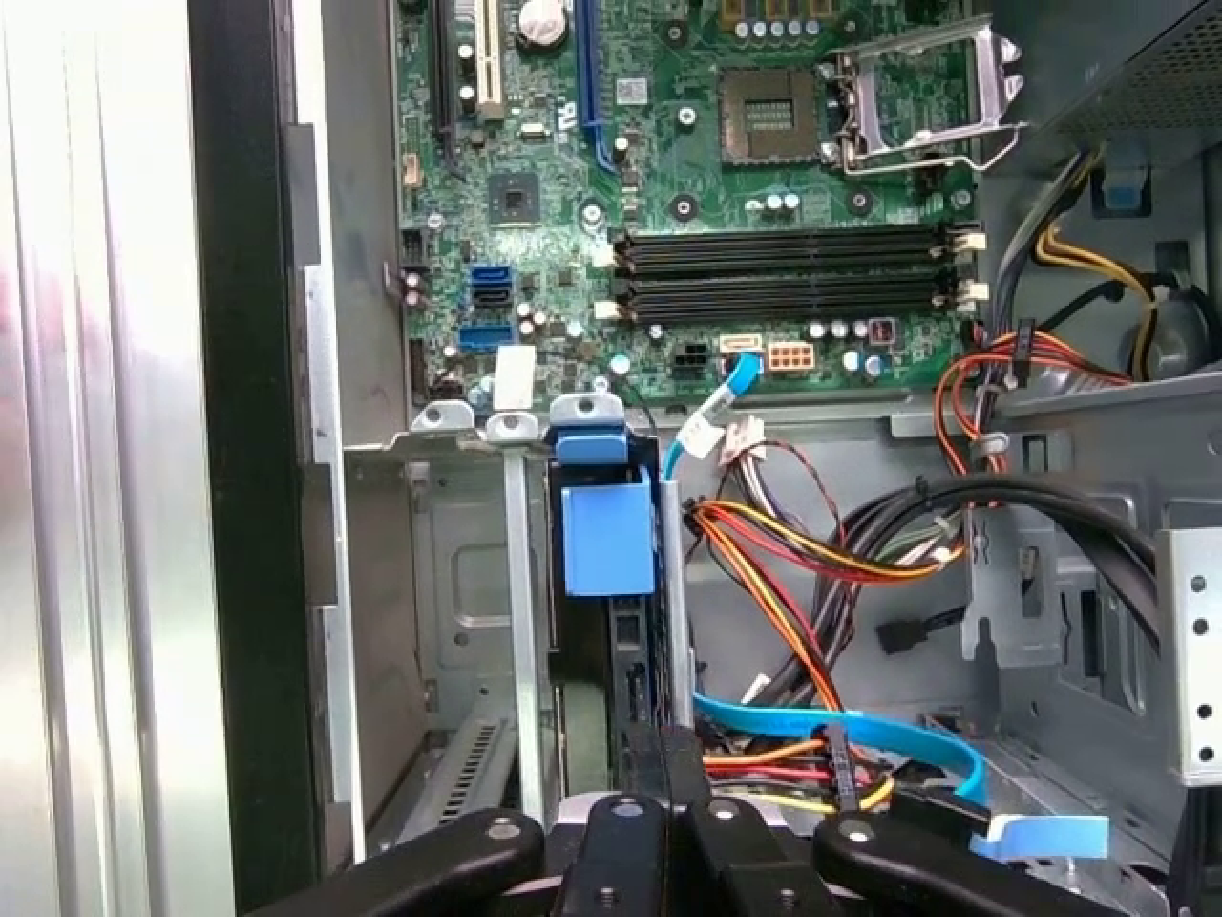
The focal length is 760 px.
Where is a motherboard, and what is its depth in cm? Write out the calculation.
Location: (634, 201)
Endpoints: (401, 206), (974, 190)
Size in pixels = √((974 - 401)² + (206 - 190)²) = 573 px
Physical size ≈ 25.0 cm
Distance = focal length · physical size / size in pixels = 760 · 25.0 / 573 = 33.2 cm
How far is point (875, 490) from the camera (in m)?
0.341
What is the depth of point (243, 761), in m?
0.166
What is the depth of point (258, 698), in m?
0.166
